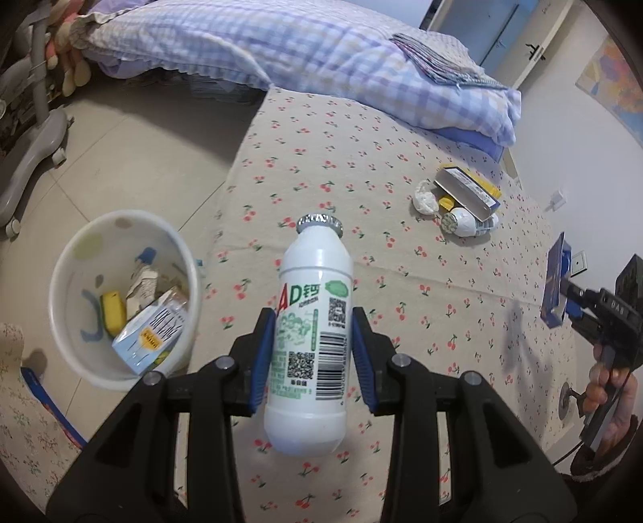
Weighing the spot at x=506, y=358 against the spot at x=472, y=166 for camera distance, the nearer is the spot at x=506, y=358.
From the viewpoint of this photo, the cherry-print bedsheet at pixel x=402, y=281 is 23.9 cm away.
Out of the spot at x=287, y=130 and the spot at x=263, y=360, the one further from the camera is the spot at x=287, y=130.
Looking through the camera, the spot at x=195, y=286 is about 20.4 cm away.
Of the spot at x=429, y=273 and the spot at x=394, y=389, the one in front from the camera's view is the spot at x=394, y=389.
